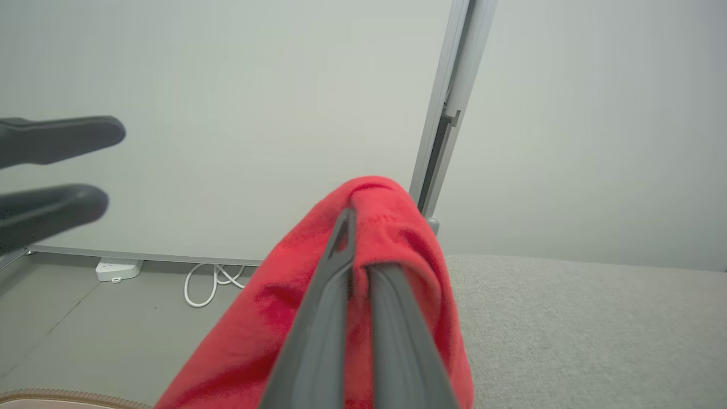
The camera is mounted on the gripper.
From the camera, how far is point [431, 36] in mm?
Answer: 496mm
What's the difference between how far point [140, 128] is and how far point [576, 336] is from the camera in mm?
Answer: 269mm
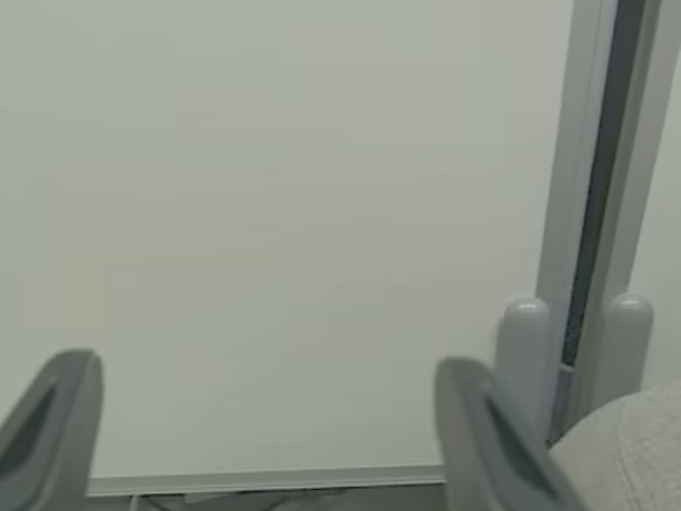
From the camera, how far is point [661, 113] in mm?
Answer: 628mm
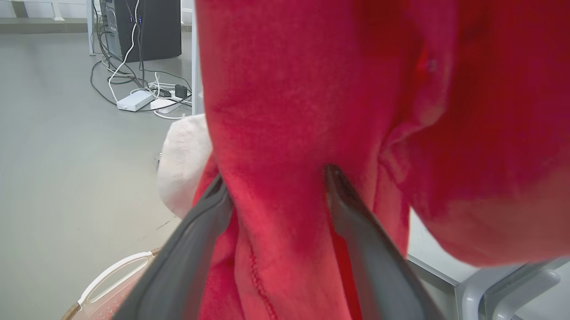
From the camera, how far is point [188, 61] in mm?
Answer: 1939mm
